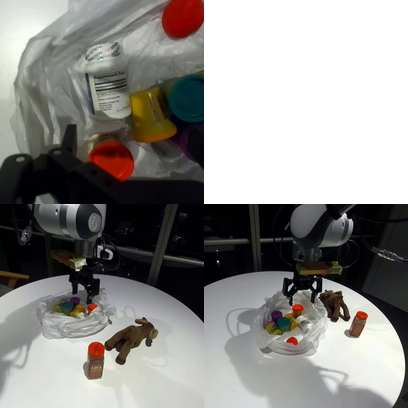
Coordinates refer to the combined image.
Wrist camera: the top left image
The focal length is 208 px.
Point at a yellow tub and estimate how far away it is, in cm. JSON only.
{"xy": [151, 116], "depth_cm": 22.9}
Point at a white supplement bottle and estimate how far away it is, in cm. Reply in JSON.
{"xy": [109, 87], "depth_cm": 21.7}
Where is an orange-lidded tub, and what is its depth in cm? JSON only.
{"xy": [113, 160], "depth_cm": 22.4}
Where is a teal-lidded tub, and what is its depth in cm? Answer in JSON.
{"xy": [195, 97], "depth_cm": 21.6}
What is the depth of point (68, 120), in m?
0.26
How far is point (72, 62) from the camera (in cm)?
25.0
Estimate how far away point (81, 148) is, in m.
0.26
